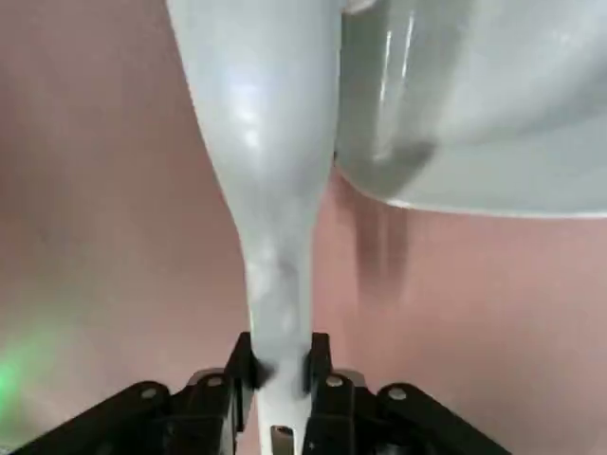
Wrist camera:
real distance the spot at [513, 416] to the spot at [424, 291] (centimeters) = 17.3
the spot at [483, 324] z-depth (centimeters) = 23.9
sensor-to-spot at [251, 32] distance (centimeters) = 7.9
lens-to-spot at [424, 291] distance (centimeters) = 22.6
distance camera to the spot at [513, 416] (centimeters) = 30.4
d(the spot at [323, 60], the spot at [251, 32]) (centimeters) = 1.9
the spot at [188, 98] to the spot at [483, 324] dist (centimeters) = 22.1
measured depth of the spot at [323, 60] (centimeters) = 8.9
